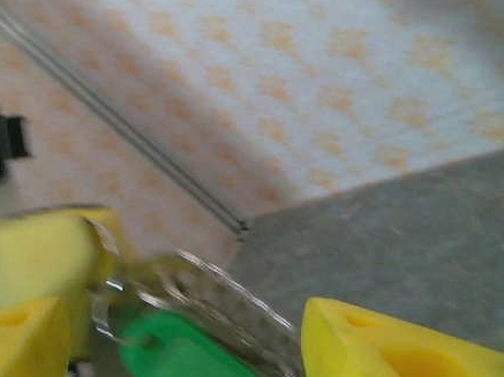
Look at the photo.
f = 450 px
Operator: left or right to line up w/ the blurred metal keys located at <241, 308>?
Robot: right
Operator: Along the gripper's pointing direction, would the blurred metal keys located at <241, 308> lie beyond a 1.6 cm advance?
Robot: Yes
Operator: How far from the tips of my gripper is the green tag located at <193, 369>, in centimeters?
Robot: 4
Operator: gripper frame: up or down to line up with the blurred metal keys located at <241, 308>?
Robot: down
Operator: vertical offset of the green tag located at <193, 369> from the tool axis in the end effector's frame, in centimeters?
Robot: down 4
